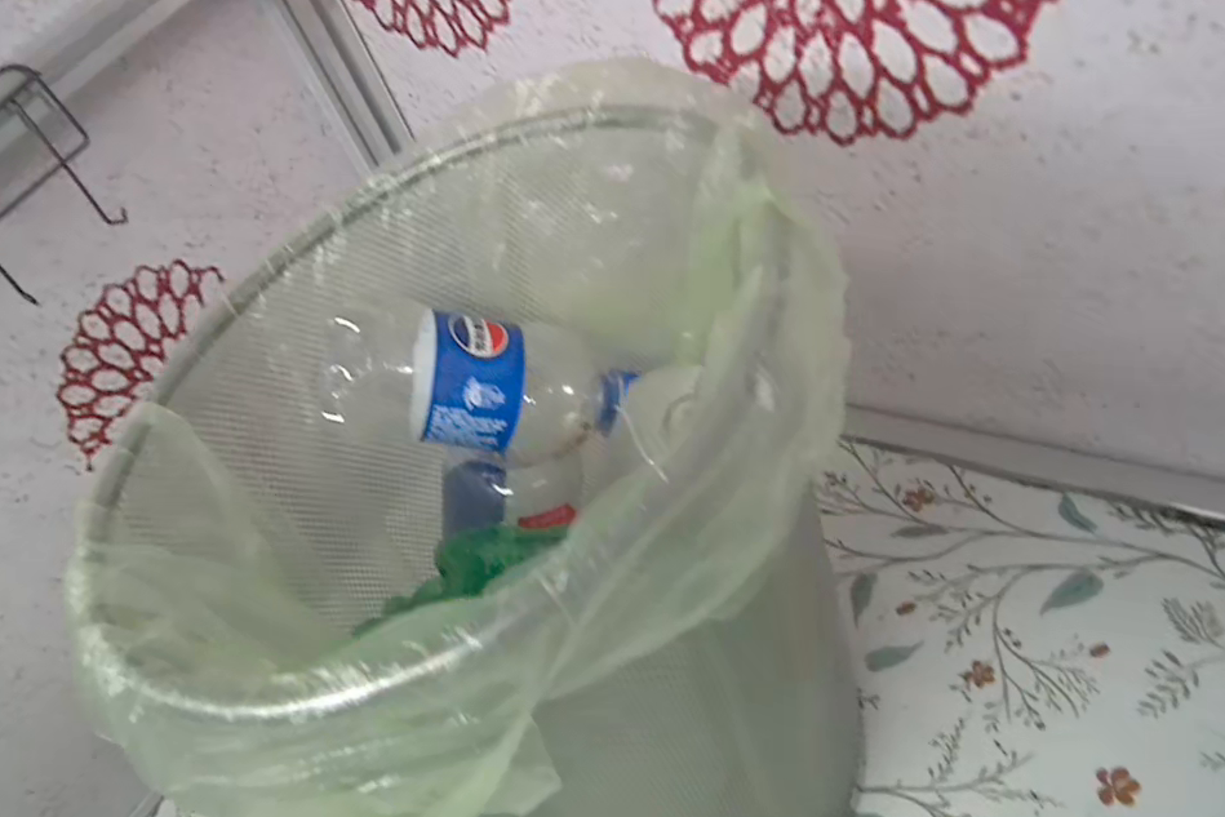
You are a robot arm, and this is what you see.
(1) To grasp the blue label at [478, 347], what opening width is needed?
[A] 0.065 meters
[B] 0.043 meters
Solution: [B] 0.043 meters
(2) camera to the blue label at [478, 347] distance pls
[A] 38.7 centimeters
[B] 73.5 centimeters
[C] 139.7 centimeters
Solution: [A] 38.7 centimeters
